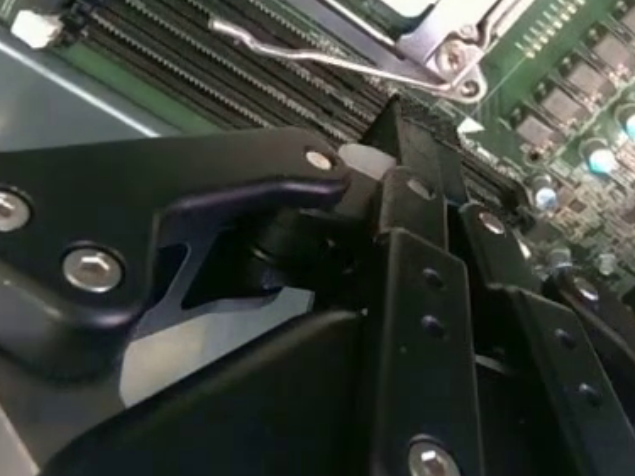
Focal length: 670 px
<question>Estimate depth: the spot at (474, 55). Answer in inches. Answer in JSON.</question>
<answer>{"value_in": 7.1}</answer>
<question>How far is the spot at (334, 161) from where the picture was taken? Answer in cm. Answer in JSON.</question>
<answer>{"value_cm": 11.8}</answer>
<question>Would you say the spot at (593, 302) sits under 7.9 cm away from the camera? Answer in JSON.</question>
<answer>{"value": false}</answer>
